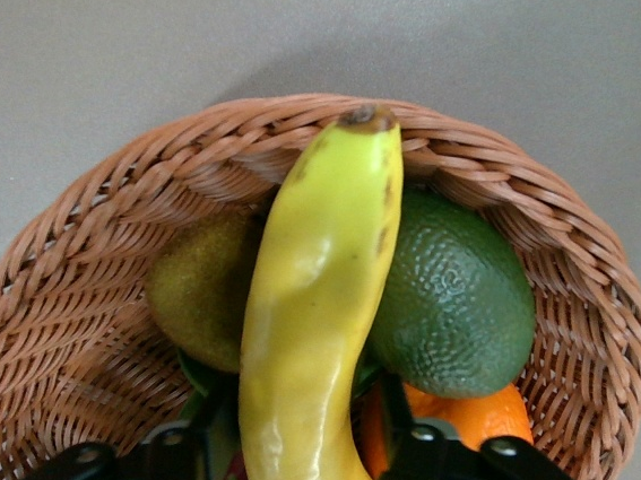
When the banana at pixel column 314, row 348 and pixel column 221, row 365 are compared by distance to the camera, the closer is the banana at pixel column 314, row 348.
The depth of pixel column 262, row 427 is 12.5 centimetres.
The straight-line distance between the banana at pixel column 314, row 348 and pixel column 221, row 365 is 6.1 centimetres.
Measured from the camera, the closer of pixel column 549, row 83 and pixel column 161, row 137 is pixel column 161, row 137.
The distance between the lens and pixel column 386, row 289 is 13.7 centimetres.
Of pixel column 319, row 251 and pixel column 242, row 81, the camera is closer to pixel column 319, row 251.
